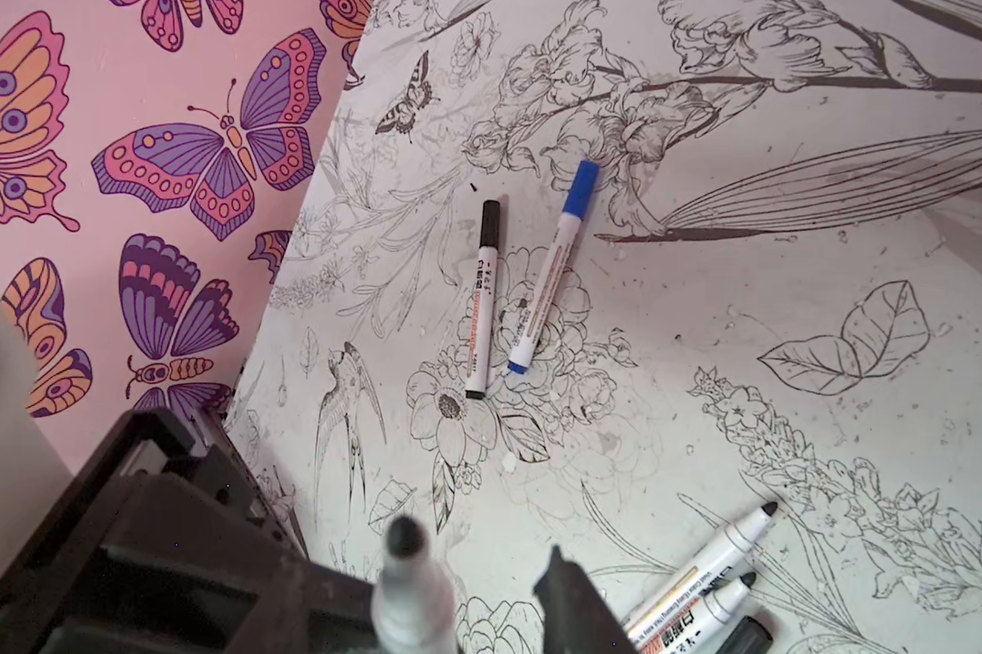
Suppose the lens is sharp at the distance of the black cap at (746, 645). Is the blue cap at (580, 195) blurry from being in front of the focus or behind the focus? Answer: behind the focus
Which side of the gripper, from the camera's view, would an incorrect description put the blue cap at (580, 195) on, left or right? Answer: left
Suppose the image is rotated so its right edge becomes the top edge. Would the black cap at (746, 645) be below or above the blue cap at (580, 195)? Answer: above
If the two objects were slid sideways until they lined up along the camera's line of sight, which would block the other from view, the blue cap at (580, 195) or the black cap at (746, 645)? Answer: the black cap
